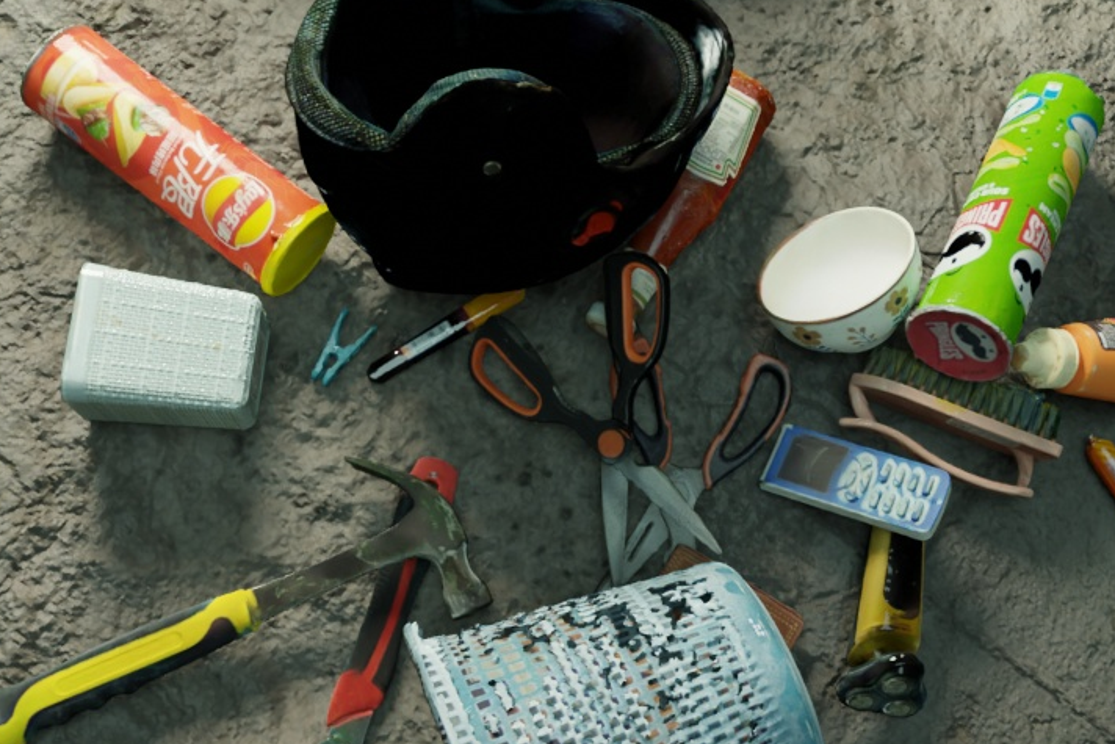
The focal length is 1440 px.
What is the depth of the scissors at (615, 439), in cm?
95.4
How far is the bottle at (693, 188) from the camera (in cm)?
99.9
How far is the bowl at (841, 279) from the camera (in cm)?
98.8
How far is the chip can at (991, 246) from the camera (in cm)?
98.5
